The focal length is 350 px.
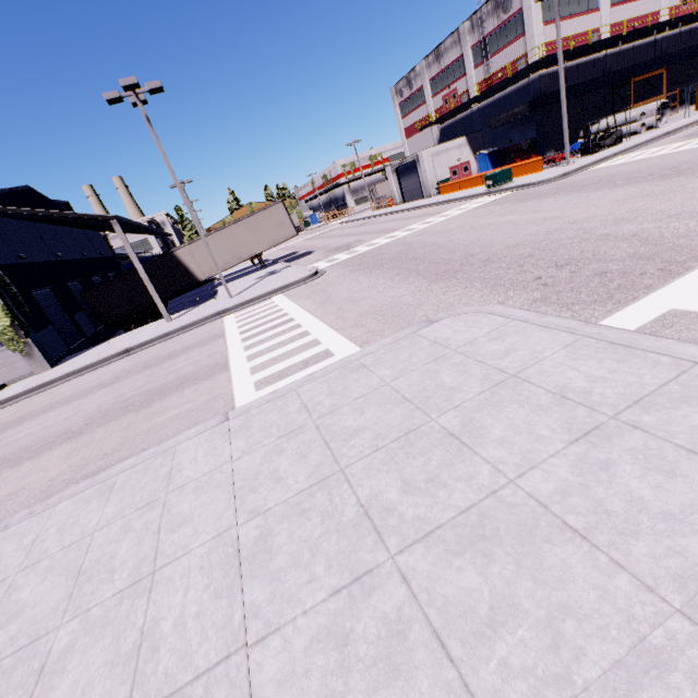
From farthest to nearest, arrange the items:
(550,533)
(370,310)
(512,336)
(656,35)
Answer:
(656,35), (370,310), (512,336), (550,533)

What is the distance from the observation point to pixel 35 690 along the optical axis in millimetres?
2791

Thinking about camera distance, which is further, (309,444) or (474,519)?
(309,444)

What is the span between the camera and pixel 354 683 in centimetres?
218

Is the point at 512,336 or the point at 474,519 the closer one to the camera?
the point at 474,519

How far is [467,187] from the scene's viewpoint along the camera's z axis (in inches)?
1334

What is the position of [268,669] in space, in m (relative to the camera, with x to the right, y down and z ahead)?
(-0.55, 2.21, 2.41)

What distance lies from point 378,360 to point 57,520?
5.29m

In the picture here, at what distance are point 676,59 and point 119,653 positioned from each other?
56522 millimetres

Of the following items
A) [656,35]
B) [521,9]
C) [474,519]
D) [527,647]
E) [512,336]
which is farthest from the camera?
[656,35]

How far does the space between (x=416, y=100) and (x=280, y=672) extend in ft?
191

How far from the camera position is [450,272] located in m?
10.8

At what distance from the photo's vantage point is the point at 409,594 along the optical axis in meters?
2.54

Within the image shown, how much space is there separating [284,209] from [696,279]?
25.1 metres

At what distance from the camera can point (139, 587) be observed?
3.39 meters

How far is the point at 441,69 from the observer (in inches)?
1619

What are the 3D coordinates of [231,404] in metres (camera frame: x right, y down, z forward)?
(-2.41, 1.13, 7.18)

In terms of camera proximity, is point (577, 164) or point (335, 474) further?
point (577, 164)

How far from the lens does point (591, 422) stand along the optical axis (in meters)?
3.43

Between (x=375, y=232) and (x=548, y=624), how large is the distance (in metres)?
27.9

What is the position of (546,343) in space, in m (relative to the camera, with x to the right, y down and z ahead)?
(2.81, -0.09, 4.96)

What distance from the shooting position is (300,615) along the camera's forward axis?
8.73ft

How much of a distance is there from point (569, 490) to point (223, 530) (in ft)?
11.0
